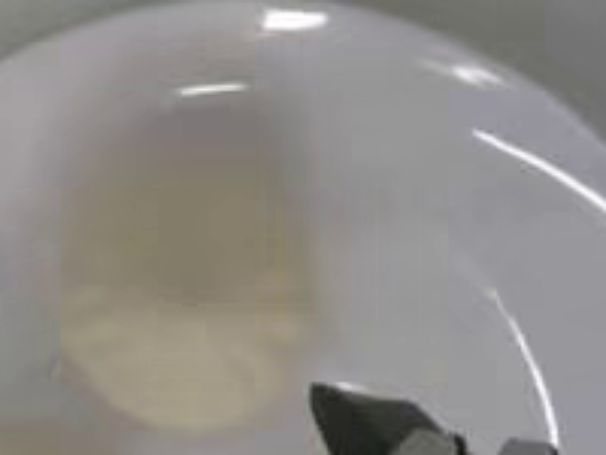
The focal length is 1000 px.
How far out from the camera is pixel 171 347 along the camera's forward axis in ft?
1.041

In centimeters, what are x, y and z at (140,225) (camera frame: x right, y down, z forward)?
(-5.1, 0.0, 30.9)

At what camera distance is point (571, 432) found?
0.348 meters

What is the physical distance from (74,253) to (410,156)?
0.357 ft

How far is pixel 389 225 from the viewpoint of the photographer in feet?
1.083

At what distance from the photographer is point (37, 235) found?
29.9 centimetres

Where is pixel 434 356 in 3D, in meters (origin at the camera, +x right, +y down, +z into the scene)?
(0.039, 0.041, 0.338)

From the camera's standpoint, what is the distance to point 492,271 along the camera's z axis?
33.8 centimetres

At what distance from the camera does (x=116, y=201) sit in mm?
305

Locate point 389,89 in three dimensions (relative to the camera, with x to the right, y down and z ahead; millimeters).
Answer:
(25, -42, 317)

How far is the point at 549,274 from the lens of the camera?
1.112 feet

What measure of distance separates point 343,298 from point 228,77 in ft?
0.263

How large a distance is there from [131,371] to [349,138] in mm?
100

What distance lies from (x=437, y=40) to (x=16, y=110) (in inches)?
5.05

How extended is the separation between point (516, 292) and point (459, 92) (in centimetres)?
6.7

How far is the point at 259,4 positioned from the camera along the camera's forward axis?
300 mm

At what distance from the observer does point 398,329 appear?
0.335 meters
